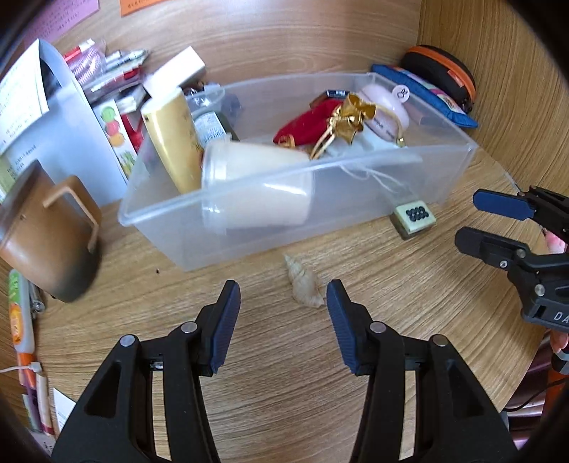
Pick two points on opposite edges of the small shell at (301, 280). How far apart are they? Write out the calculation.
True size: about 1.8 cm
Endpoints: (290, 283), (317, 276)
Size in the image = sqrt((317 - 290)^2 + (283 - 276)^2) = 28 px
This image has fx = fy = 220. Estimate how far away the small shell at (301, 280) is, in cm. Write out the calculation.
Depth = focal length * true size / size in the image = 220 * 1.8 / 28 = 14.1 cm
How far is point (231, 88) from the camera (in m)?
0.182
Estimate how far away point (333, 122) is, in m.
0.145
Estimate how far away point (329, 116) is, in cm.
14.7
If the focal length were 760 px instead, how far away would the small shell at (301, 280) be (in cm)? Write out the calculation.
Depth = focal length * true size / size in the image = 760 * 1.8 / 28 = 48.9 cm
